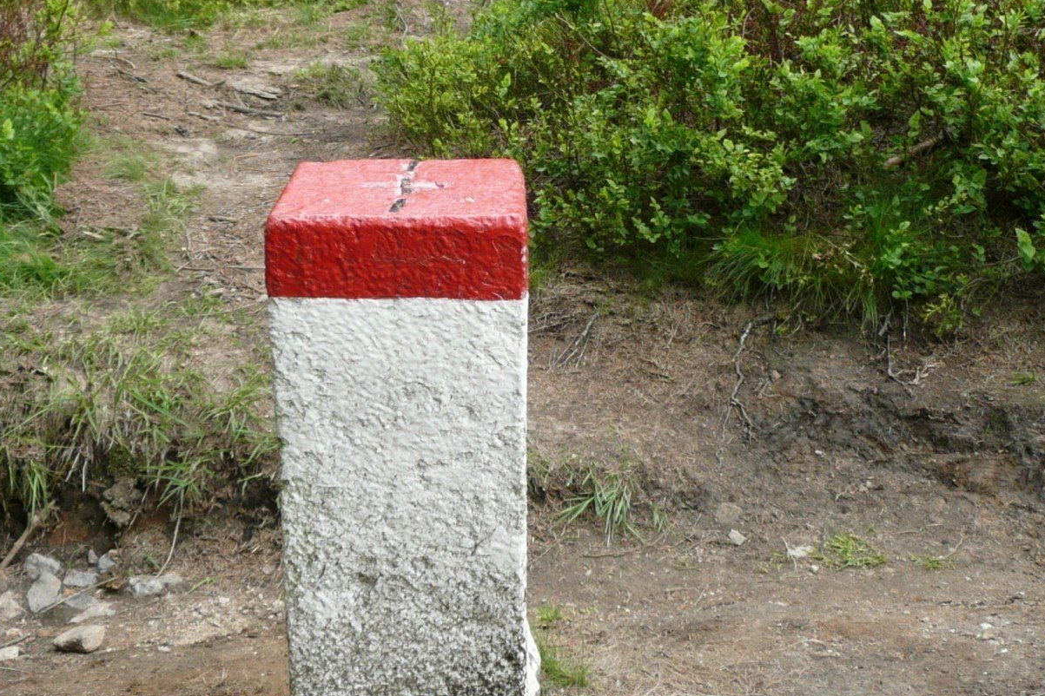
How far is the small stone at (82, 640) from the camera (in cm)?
335.5
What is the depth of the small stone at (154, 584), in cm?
362.3
